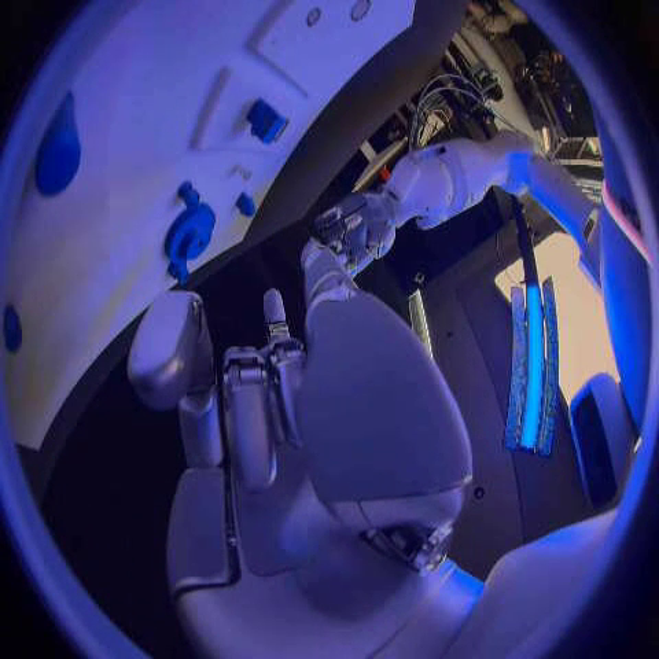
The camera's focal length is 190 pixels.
Q1. How far is the spot at pixel (172, 243) from where the picture was taken, in cm? Leave out the unit.
A1. 13.1

Q2. The spot at pixel (221, 199) or the spot at pixel (212, 169), farther from camera?
A2. spot at pixel (221, 199)

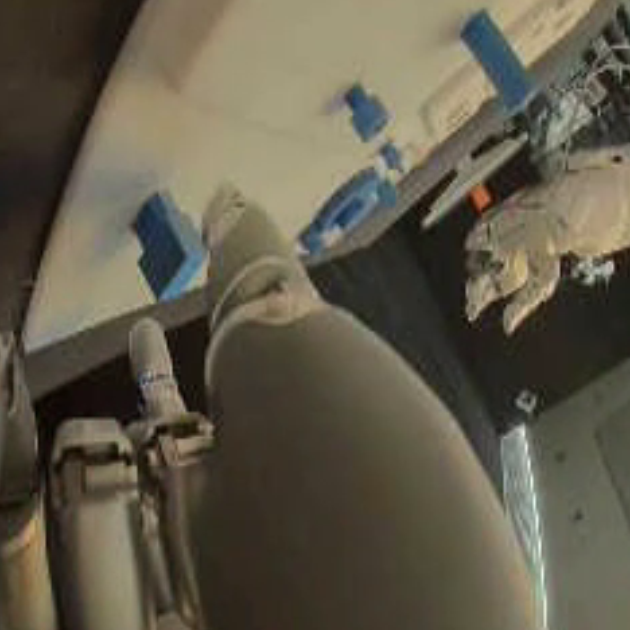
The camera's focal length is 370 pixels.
Q3. How far is the spot at pixel (569, 442) from where the picture was taken, in cm? Leave out the unit.
A3. 228.4

Q4. The spot at pixel (329, 103) or the spot at pixel (246, 52), farther from camera?
A4. spot at pixel (329, 103)

